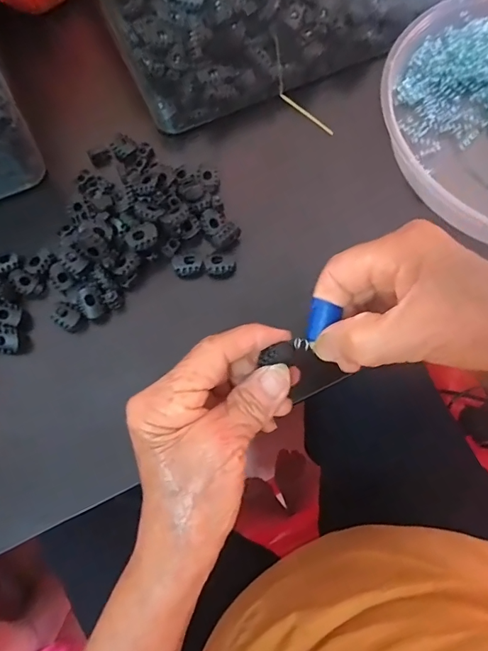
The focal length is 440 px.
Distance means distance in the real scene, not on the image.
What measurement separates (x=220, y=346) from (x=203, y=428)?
0.040 meters

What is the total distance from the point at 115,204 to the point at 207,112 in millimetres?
104

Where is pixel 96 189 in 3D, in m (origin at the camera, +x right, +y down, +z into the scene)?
(-0.109, -0.101, 0.324)

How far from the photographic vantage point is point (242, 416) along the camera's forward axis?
21.5cm

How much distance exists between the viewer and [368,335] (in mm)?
200

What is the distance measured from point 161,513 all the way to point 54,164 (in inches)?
10.89

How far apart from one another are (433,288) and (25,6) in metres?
0.413

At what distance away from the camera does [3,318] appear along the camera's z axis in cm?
29.9

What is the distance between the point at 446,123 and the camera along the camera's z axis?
1.131 ft

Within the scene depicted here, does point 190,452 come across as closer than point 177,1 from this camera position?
Yes

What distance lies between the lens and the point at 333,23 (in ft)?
1.133

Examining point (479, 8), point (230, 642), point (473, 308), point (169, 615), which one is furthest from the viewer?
point (479, 8)

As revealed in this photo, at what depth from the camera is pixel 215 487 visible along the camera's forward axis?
0.201 meters

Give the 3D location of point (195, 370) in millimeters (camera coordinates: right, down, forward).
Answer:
(-23, 21, 209)

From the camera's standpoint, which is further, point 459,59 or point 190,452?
point 459,59

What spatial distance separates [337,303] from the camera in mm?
227

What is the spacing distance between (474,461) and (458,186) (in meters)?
0.285

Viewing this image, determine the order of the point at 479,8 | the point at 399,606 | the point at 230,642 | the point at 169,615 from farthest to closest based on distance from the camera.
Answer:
the point at 479,8 > the point at 230,642 > the point at 399,606 > the point at 169,615

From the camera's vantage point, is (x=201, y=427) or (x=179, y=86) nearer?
(x=201, y=427)

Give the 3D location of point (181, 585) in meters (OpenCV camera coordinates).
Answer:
(-0.029, 0.123, 0.207)

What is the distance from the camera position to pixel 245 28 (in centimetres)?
33.5

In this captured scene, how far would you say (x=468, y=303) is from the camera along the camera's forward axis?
0.615 ft

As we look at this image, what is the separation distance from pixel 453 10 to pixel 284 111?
153 millimetres
